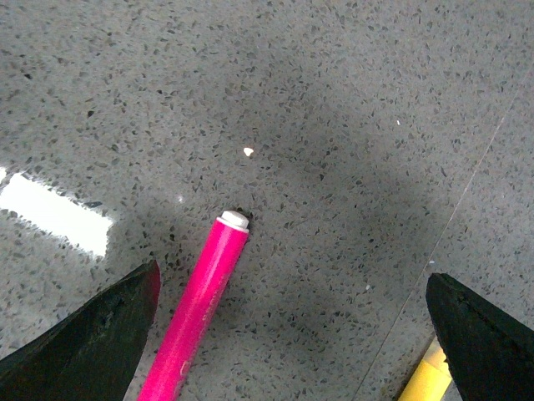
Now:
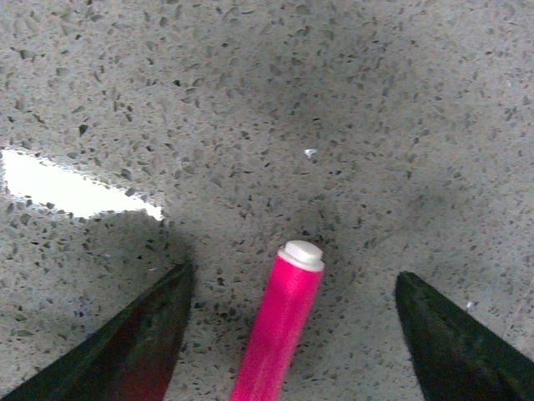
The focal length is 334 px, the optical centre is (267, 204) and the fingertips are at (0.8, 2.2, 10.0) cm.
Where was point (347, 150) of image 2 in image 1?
[275, 153]
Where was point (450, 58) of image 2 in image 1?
[354, 99]
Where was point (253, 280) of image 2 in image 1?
[197, 240]
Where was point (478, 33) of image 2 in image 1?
[374, 86]
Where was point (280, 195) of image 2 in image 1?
[224, 178]
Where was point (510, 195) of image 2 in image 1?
[400, 204]
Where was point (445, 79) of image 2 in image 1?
[350, 113]
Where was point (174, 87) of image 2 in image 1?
[157, 94]
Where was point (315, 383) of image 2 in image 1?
[238, 334]
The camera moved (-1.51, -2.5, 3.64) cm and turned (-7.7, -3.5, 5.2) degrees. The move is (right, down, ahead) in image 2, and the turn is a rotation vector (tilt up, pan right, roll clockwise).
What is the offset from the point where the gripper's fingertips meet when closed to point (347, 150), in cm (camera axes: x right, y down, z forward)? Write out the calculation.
Match in image 1: (275, 153)
Lens distortion: small
Corrected for the turn = (275, 153) rotated by (7.7, 3.5, -5.2) degrees = (289, 104)
Shift in x = 289 - 347 = -58 px
Pixels from centre = 289 - 267 = 22 px
Depth = (focal length · move right - pixels from centre · move ahead) / shift = (334 · (-1.51) - 22 · 3.64) / (-58) = (-504.34 - 80.08) / (-58) = -584.42 / (-58) = 10.1 cm
Right of the camera = (x - centre x) · depth / focal length = (347 - 267) · 10.1 / 334 = 2.4 cm
Down from the camera = (y - centre y) · depth / focal length = (150 - 204) · 10.1 / 334 = -1.6 cm
From the fingertips = (right, down, depth) - fingertips = (2.4, -1.6, 10.1) - (0.8, 2.2, 10.0) = (1.6, -3.8, 0.1) cm
Would the fingertips close on that exact spot? no
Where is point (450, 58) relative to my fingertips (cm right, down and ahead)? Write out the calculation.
Match in image 1: (354, 99)
Lens distortion: small
Corrected for the turn = (354, 99) rotated by (7.7, 3.5, -5.2) degrees = (369, 36)
Shift in x = 369 - 450 = -81 px
Pixels from centre = 369 - 267 = 102 px
Depth = (focal length · move right - pixels from centre · move ahead) / shift = (334 · (-1.51) - 102 · 3.64) / (-81) = (-504.34 - 371.28) / (-81) = -875.62 / (-81) = 10.8 cm
Right of the camera = (x - centre x) · depth / focal length = (450 - 267) · 10.8 / 334 = 5.9 cm
Down from the camera = (y - centre y) · depth / focal length = (58 - 204) · 10.8 / 334 = -4.7 cm
From the fingertips = (right, down, depth) - fingertips = (5.9, -4.7, 10.8) - (0.8, 2.2, 10.0) = (5.1, -6.9, 0.8) cm
Would the fingertips close on that exact spot? no
